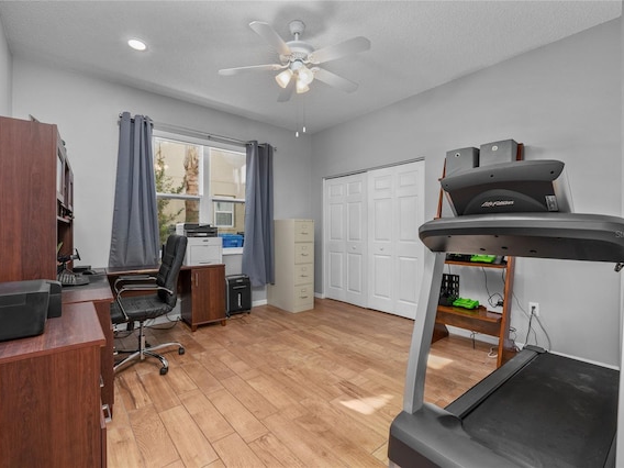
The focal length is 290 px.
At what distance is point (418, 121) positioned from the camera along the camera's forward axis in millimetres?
3590

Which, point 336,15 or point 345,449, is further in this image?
point 336,15

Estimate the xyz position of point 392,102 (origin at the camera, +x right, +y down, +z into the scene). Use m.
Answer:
(1.03, -1.69, 3.84)

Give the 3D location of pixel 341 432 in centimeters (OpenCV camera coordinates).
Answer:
(16, 113, 168)

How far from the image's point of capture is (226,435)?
1634mm

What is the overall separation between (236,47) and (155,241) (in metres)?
2.23

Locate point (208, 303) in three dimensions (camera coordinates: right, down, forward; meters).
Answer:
(-1.20, 0.80, 3.35)

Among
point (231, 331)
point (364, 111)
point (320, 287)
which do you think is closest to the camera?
point (231, 331)

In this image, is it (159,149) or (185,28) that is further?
(159,149)

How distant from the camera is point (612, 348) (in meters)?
2.35

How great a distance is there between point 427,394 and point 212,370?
163 centimetres

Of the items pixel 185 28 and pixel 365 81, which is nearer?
pixel 185 28

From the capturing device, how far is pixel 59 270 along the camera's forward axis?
2.36 meters

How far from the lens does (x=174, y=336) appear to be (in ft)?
10.2

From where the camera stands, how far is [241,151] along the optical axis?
4.24 meters

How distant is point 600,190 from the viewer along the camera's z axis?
242 centimetres

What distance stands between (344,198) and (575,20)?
2.94 m

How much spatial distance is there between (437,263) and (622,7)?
8.76 feet

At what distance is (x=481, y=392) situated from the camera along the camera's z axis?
52.0 inches

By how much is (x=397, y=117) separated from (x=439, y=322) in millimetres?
2531

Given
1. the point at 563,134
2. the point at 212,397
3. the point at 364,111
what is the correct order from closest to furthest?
the point at 212,397
the point at 563,134
the point at 364,111

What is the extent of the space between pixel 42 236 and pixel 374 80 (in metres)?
3.22

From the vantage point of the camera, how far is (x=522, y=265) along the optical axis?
110 inches
